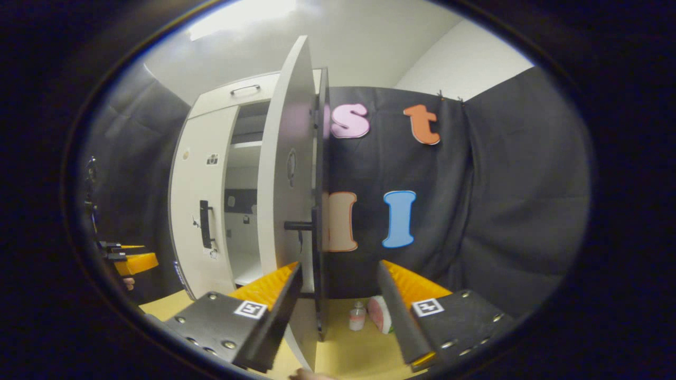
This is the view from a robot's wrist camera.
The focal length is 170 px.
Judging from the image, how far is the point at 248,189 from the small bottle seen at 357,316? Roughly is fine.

About 779mm apart.

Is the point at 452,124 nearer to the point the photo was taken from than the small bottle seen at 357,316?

no

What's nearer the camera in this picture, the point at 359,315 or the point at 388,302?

The point at 388,302, by the look of it.

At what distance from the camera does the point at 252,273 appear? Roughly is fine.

Depth: 483mm.

